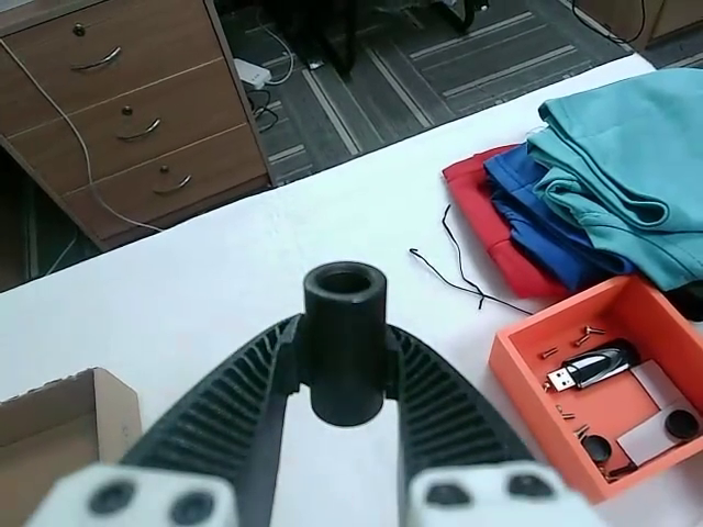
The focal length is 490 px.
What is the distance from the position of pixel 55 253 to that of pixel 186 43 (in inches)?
26.64

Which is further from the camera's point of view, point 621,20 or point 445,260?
point 621,20

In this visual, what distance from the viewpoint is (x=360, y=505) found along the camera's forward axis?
29.9cm

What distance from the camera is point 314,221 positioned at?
0.42 meters

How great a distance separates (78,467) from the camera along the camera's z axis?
0.33m

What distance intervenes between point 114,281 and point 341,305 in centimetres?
35.8

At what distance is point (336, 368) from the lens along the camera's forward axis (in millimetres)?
127

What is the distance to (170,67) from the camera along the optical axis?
1.03 meters

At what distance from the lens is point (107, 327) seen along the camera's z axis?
39.1cm

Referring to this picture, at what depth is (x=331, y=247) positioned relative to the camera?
1.324 feet

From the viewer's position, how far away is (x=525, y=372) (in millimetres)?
280

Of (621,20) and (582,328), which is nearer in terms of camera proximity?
(582,328)

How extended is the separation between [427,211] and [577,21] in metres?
1.41

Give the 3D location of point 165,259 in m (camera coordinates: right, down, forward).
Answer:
(-0.166, -0.004, 0.419)

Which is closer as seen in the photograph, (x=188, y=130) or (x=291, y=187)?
(x=291, y=187)

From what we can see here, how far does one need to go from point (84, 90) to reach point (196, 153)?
0.894 ft

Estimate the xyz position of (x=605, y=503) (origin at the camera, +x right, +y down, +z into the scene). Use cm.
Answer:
(13.9, 13.6, 28.3)

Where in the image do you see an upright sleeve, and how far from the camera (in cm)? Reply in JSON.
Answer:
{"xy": [346, 318], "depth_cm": 11.9}
